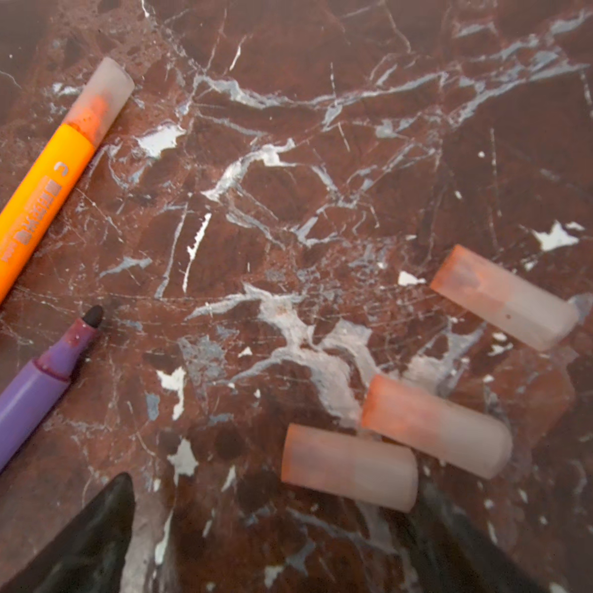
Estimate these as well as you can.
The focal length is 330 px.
As viewed by the camera, the cap at 104,95 sits, relative to the gripper fingers, on the left.
best vertical move in the frame to get away from the cap at 104,95: down
